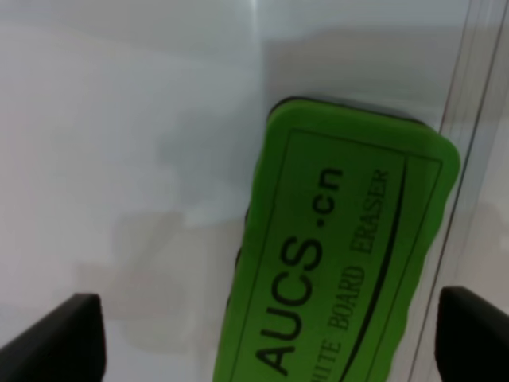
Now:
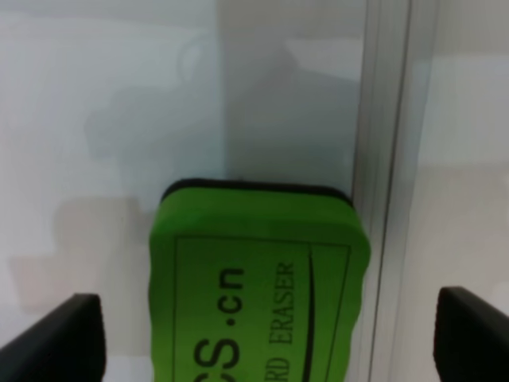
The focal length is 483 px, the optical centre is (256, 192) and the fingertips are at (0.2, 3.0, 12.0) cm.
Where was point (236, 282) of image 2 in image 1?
[334, 182]
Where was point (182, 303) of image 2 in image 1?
[281, 197]
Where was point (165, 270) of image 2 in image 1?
[274, 161]
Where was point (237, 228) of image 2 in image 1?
[344, 130]
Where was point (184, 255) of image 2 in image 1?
[293, 148]
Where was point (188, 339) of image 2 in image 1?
[279, 234]
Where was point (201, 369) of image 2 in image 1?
[284, 267]
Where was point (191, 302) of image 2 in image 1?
[289, 196]
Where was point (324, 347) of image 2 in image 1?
[399, 261]
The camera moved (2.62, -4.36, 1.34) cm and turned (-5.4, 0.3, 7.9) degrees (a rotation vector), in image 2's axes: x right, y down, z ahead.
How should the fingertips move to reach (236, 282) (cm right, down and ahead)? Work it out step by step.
In image 1: (334, 182)
Lens distortion: small
With the camera's turn undone = (334, 182) rotated by (5.4, -0.3, -7.9) degrees = (327, 126)
Disparity in y = 126 - 282 = -156 px
Pixels from centre = 126 - 192 = -66 px
Depth = (focal length * move down - pixels from centre * move ahead) / disparity = (483 * (-4.36) - (-66) * 1.34) / (-156) = (-2105.88 - (-88.44)) / (-156) = -2017.44 / (-156) = 12.9 cm
Right of the camera = (x - centre x) * depth / focal length = (236 - 256) * 12.9 / 483 = -0.5 cm
Down from the camera = (y - centre y) * depth / focal length = (282 - 192) * 12.9 / 483 = 2.4 cm
Offset = (right, down, depth) - fingertips = (-0.5, 2.4, 12.9) - (0.2, 3.0, 12.0) = (-0.7, -0.6, 0.9) cm
Between the fingers? maybe
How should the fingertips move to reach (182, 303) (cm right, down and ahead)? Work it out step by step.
In image 1: (281, 197)
Lens distortion: small
With the camera's turn undone = (281, 197) rotated by (5.4, -0.3, -7.9) degrees = (276, 148)
Disparity in y = 148 - 303 = -155 px
Pixels from centre = 148 - 192 = -44 px
Depth = (focal length * move down - pixels from centre * move ahead) / disparity = (483 * (-4.36) - (-44) * 1.34) / (-155) = (-2105.88 - (-58.96)) / (-155) = -2046.92 / (-155) = 13.2 cm
Right of the camera = (x - centre x) * depth / focal length = (182 - 256) * 13.2 / 483 = -2.0 cm
Down from the camera = (y - centre y) * depth / focal length = (303 - 192) * 13.2 / 483 = 3.0 cm
Offset = (right, down, depth) - fingertips = (-2.0, 3.0, 13.2) - (0.2, 3.0, 12.0) = (-2.2, 0.0, 1.2) cm
Between the fingers? maybe
